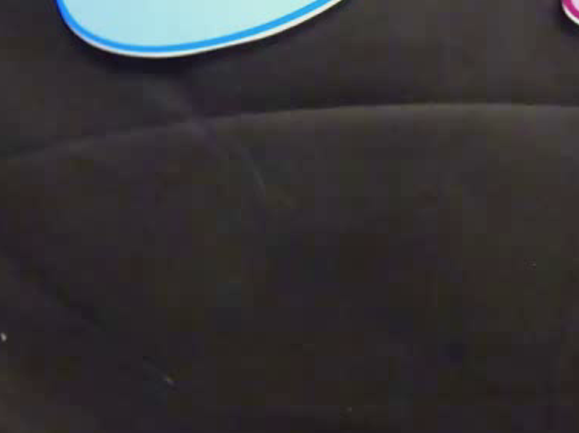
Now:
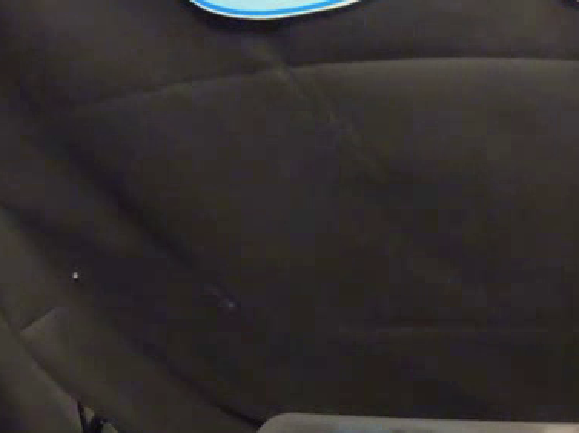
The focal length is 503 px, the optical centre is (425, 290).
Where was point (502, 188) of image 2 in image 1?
[474, 260]
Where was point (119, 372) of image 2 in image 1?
out of view
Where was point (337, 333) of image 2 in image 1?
[287, 407]
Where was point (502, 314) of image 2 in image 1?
[473, 388]
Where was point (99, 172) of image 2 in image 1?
[6, 238]
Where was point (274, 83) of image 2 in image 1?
[186, 137]
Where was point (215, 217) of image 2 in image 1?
[137, 291]
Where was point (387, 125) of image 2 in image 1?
[330, 188]
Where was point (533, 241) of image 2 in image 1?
[510, 317]
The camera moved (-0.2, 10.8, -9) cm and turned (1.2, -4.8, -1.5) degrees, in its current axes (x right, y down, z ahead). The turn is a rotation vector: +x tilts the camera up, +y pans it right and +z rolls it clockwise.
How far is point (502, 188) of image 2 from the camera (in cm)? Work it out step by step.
Match in image 1: (474, 260)
Lens distortion: too large to triangulate
Depth ≈ 53.4 cm
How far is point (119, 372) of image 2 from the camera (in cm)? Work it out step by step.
Match in image 1: out of view, so can't triangulate
Depth ≈ 82.1 cm
